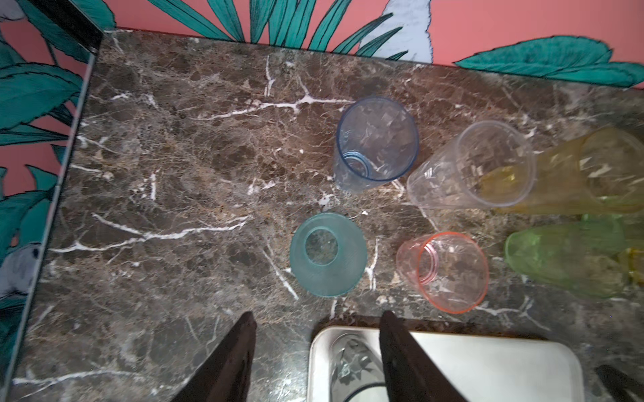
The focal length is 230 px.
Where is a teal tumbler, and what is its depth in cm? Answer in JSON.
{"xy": [327, 253], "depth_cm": 23.2}
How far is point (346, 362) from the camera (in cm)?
24.1
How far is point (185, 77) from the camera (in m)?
0.377
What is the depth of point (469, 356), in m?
0.324
